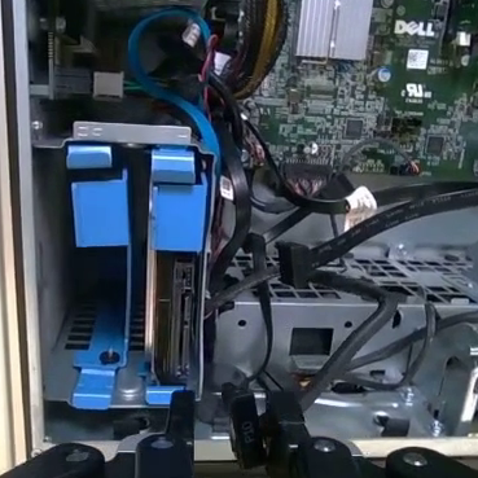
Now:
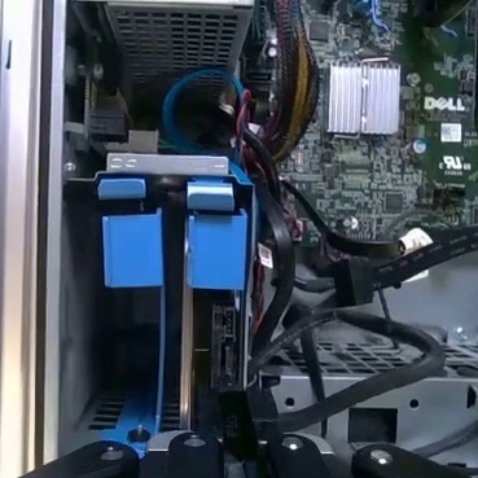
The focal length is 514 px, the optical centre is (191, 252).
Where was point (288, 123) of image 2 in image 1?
[253, 64]
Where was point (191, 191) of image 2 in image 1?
[155, 159]
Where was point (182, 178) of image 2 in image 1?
[146, 145]
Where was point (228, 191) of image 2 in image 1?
[190, 160]
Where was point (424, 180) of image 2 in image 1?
[385, 107]
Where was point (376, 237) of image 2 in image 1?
[333, 162]
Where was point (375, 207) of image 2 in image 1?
[335, 133]
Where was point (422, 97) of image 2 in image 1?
[394, 21]
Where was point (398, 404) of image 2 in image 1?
[334, 325]
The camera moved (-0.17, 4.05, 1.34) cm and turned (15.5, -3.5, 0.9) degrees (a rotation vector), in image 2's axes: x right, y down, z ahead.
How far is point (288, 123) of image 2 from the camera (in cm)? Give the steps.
Same point in image 1: (253, 64)
Lens distortion: small
Corrected for the turn = (253, 64) rotated by (-15.5, 3.5, -0.9) degrees = (279, 209)
Disparity in y = 209 - 123 = 86 px
Pixels from centre = 209 - 252 = -43 px
Depth = (focal length * move down - pixels from centre * move ahead) / disparity = (514 * 4.05 - (-43) * 1.34) / 86 = (2081.7 - (-57.62)) / 86 = 2139.32 / 86 = 24.9 cm
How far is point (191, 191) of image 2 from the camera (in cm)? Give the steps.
Same point in image 1: (155, 159)
Lens distortion: small
Corrected for the turn = (155, 159) rotated by (-15.5, 3.5, -0.9) degrees = (187, 300)
Disparity in y = 300 - 191 = 109 px
Pixels from centre = 300 - 252 = 48 px
Depth = (focal length * move down - pixels from centre * move ahead) / disparity = (514 * 4.05 - 48 * 1.34) / 109 = (2081.7 - 64.32) / 109 = 2017.38 / 109 = 18.5 cm
